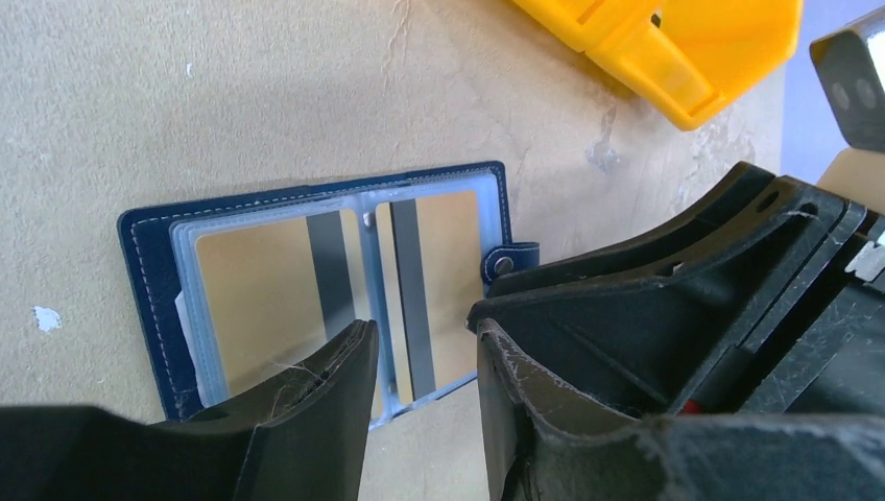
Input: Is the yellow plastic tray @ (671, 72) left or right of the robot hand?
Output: Right, that's it.
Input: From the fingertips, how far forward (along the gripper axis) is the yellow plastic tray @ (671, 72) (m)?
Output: About 0.153 metres, forward only.
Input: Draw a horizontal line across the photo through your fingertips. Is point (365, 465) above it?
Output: No.
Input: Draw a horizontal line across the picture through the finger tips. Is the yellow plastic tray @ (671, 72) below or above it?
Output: In the picture, the yellow plastic tray @ (671, 72) is above the finger tips.
